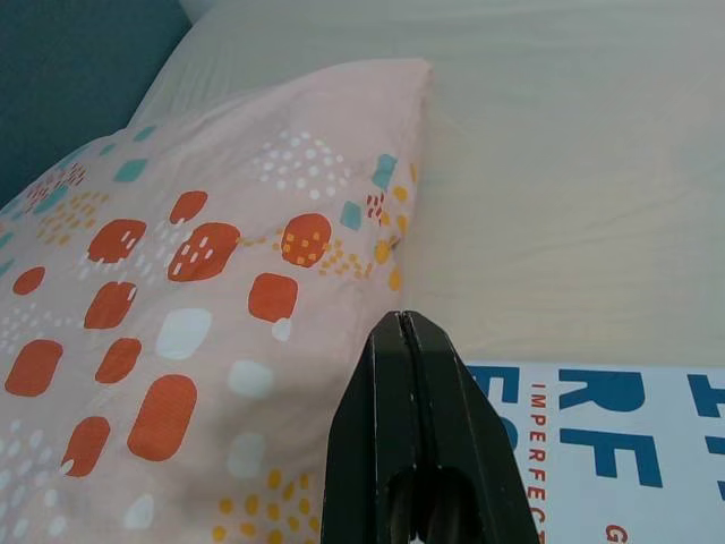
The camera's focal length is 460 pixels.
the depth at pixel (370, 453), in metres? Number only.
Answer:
0.069
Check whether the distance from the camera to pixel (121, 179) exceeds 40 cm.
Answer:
No
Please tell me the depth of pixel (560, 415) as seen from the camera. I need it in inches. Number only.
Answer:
9.1
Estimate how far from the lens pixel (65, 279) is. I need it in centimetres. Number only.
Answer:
26.7
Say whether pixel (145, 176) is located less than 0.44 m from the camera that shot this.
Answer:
Yes
